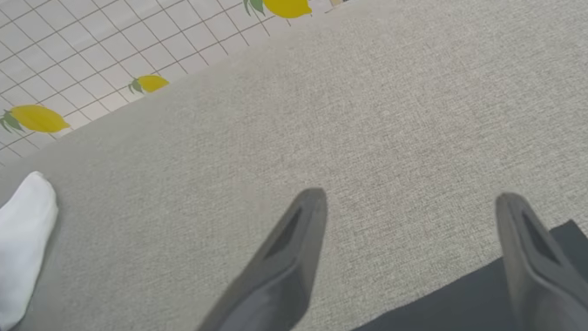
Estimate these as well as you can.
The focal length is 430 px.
Find out if pixel [151, 25] is farther than 400 millimeters from the camera
Answer:
yes
Estimate depth: pixel [537, 316].
Answer:
~73 millimeters
Tell me how far into the scene pixel [466, 27] sits, measured from the camera.
Answer:
~281 millimeters
Give me the direct distance from pixel [527, 256] to pixel [151, 25].
Answer:
~928 millimeters
I need to know: is pixel [119, 13] over 2000 millimeters from the camera?
Answer:
no
